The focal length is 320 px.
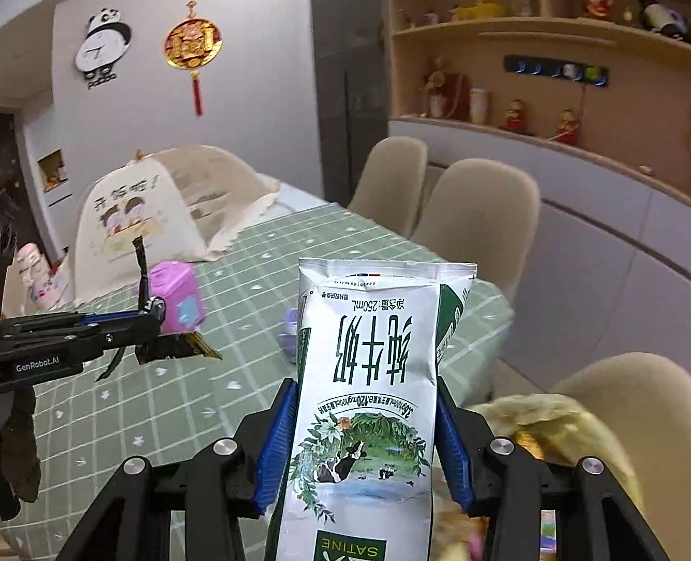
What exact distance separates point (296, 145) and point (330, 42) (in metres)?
0.82

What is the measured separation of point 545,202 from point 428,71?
1.02m

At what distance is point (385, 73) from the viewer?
141.9 cm

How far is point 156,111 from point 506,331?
7.248ft

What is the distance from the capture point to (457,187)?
0.93m

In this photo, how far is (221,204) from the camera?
2.676 feet

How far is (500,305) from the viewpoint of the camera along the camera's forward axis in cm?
45.4

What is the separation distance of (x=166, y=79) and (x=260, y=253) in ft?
5.94

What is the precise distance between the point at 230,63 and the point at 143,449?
2.23 meters

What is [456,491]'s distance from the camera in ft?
0.22

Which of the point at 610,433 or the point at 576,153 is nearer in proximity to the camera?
the point at 610,433

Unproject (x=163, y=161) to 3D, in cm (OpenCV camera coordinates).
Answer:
(-48.0, -32.1, 70.5)

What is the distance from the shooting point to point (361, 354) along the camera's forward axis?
4.12 inches

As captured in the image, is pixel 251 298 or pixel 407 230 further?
pixel 407 230

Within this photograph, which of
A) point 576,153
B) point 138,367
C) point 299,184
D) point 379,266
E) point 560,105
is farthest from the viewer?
point 299,184

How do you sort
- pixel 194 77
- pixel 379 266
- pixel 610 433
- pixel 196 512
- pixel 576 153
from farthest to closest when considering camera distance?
pixel 194 77
pixel 576 153
pixel 610 433
pixel 379 266
pixel 196 512

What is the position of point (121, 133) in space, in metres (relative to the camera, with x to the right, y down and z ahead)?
(-1.447, -0.978, 1.524)

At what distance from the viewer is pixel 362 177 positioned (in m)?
1.45

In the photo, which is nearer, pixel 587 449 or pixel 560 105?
pixel 587 449

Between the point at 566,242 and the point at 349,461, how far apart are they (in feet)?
3.66

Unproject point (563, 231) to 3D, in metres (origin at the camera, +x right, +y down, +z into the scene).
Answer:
(0.731, -0.182, 0.892)

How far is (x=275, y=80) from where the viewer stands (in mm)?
1886

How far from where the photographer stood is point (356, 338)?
0.11 meters
